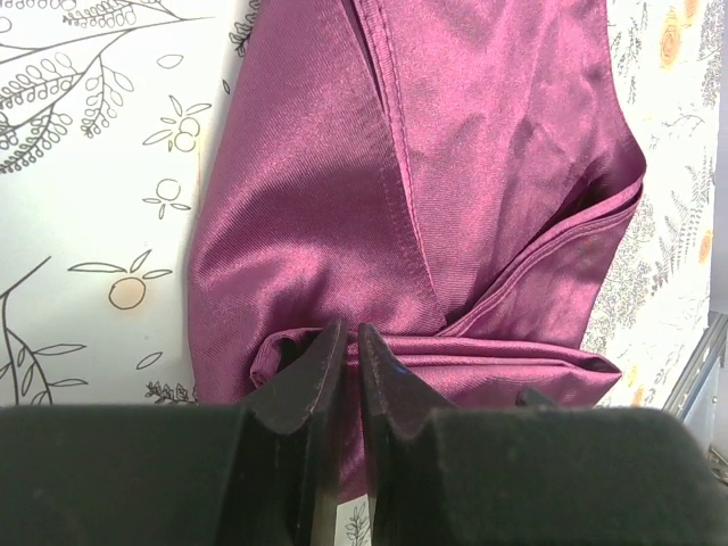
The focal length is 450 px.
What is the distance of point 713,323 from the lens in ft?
1.746

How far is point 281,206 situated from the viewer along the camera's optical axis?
0.130 m

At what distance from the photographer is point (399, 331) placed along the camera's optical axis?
0.574 feet

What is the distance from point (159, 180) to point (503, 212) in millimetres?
150

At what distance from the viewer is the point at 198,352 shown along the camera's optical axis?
0.404ft

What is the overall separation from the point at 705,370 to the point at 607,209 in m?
0.442

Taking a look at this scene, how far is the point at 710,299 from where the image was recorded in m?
0.529

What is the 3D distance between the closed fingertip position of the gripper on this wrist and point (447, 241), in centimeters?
6.3

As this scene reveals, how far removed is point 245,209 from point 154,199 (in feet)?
0.075

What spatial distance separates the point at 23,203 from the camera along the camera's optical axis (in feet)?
0.307

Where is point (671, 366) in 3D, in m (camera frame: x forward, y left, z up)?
(0.441, -0.317, -0.090)

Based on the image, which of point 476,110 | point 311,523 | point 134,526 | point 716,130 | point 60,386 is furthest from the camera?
point 716,130

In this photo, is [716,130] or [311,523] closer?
[311,523]

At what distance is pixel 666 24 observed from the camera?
28.1cm

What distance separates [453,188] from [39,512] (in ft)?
0.563

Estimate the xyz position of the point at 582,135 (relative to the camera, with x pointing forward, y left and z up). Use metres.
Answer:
(0.232, -0.119, 0.074)

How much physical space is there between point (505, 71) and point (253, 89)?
4.70 inches

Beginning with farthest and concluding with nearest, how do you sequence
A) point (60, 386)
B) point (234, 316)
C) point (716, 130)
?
point (716, 130) > point (234, 316) > point (60, 386)

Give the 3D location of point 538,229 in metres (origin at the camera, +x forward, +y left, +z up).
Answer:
(0.225, -0.093, 0.024)

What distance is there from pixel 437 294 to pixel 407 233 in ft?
0.113

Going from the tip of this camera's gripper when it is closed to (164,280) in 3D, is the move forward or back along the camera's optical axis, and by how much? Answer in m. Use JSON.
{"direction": "back", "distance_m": 0.034}

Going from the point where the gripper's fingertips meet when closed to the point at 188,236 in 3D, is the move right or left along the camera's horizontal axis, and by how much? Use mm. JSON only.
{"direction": "left", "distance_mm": 42}

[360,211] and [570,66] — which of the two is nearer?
[360,211]

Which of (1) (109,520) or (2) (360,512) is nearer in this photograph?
(1) (109,520)

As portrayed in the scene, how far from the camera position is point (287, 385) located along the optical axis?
0.089m

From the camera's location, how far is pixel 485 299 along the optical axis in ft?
0.668

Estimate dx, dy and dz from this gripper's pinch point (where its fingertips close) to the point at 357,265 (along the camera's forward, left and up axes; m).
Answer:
(0.006, -0.002, 0.022)
